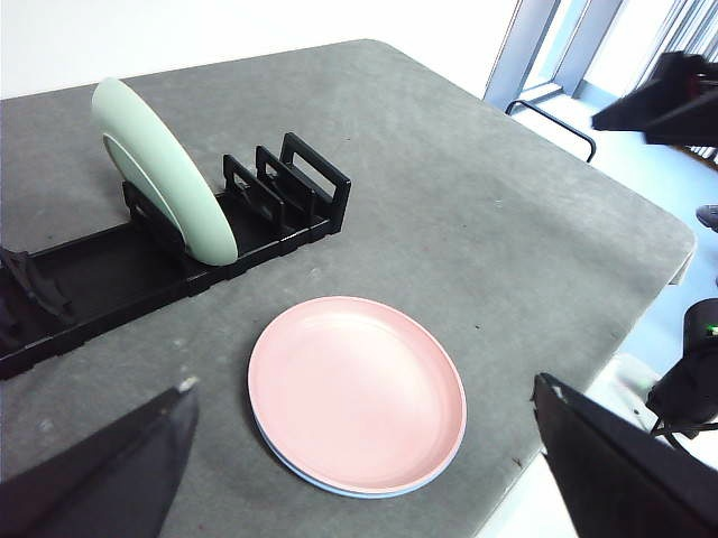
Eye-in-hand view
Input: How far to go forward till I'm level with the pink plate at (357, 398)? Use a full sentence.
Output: The gripper's remaining advance to be level with the pink plate at (357, 398) is 303 millimetres.
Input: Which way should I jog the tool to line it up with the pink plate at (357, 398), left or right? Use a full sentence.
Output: From the hand's current position, the pink plate at (357, 398) is to the left.
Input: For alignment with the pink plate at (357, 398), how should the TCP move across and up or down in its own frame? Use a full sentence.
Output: To center the pink plate at (357, 398) on the tool axis, the gripper moves 11 millimetres to the left and 211 millimetres down.
